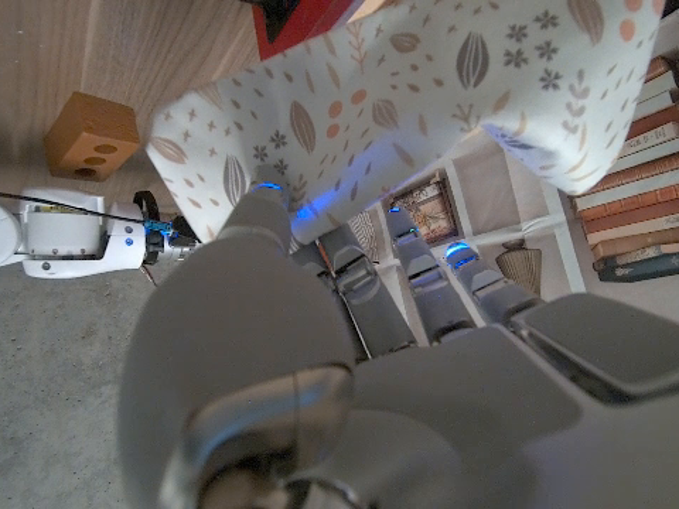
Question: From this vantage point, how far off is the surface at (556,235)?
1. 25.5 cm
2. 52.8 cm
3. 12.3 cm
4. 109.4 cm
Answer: 2.

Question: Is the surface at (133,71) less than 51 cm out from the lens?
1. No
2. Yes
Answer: 2.

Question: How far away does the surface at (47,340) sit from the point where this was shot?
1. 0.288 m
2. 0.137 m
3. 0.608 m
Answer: 3.

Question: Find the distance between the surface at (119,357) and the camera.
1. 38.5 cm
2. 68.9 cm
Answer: 2.

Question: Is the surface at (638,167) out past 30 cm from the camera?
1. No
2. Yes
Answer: 2.

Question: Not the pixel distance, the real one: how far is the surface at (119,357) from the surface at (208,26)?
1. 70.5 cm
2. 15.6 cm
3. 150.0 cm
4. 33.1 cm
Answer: 1.

